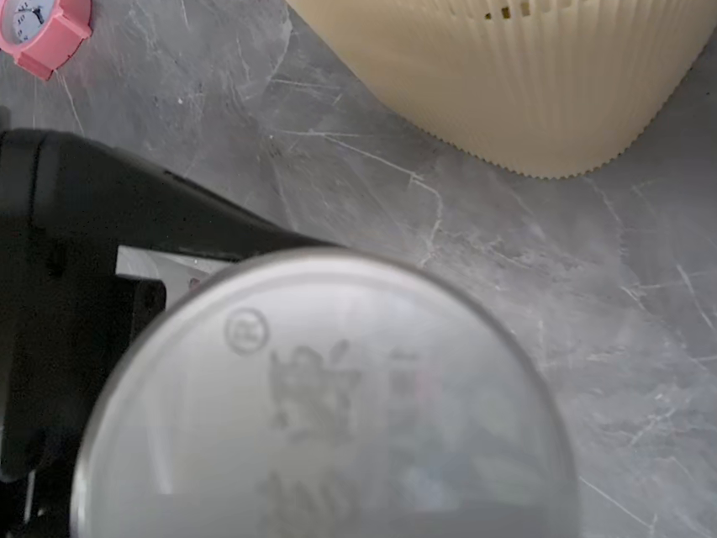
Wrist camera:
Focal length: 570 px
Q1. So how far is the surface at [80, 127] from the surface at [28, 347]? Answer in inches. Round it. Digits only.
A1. 20

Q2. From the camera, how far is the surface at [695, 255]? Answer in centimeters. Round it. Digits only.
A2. 35

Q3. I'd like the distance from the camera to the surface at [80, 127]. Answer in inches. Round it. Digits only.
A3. 21

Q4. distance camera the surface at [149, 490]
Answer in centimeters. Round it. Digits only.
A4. 7

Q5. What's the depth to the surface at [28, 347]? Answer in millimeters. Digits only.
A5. 112

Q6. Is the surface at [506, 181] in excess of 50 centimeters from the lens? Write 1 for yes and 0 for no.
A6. 0

